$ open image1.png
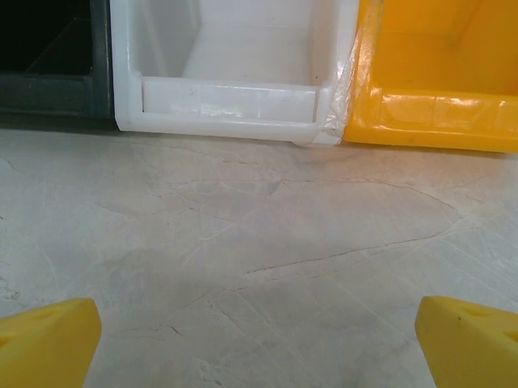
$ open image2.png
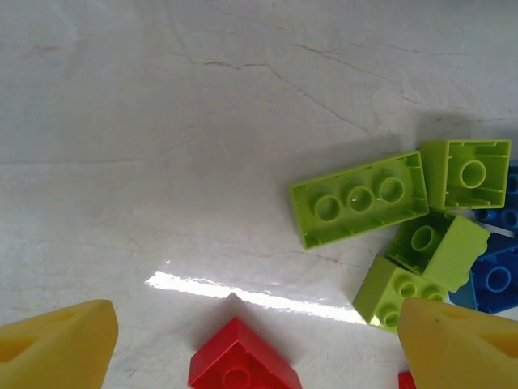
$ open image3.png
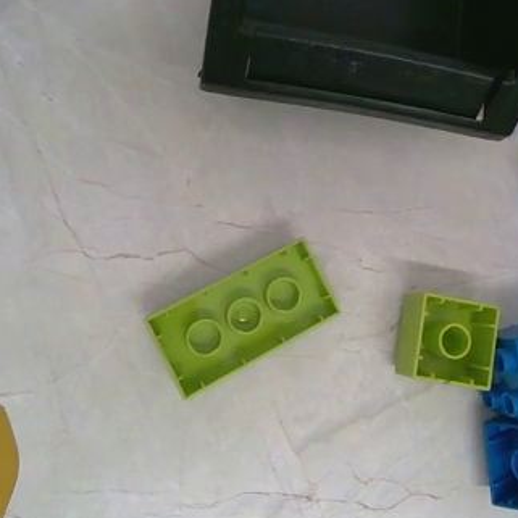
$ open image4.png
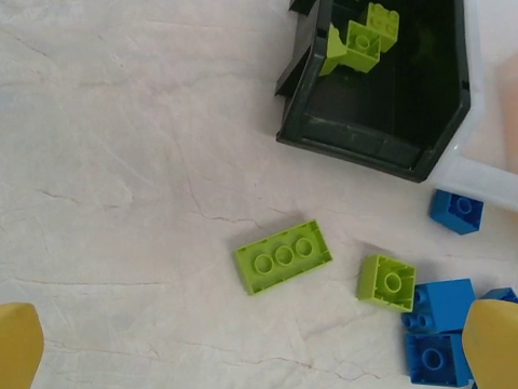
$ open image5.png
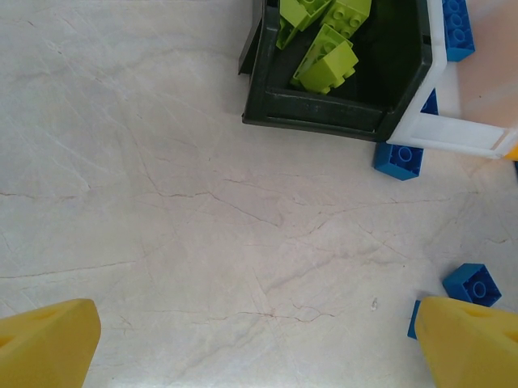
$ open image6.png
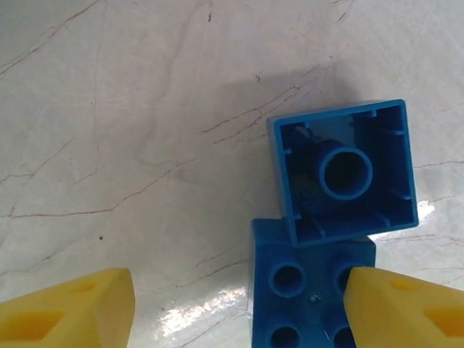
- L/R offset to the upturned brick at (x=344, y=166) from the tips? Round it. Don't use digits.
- right: three centimetres
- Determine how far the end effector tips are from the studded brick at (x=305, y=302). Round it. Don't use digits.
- two centimetres
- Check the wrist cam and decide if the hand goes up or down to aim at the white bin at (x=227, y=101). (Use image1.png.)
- up
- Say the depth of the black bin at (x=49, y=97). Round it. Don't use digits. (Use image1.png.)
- seventeen centimetres
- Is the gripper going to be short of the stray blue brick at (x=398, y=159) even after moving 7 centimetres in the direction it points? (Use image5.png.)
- yes
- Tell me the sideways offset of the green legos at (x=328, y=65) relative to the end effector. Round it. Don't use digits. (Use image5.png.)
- right: five centimetres
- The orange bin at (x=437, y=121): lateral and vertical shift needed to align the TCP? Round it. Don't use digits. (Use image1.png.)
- right: nine centimetres, then up: four centimetres
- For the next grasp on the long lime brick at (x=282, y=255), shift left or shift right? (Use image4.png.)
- right
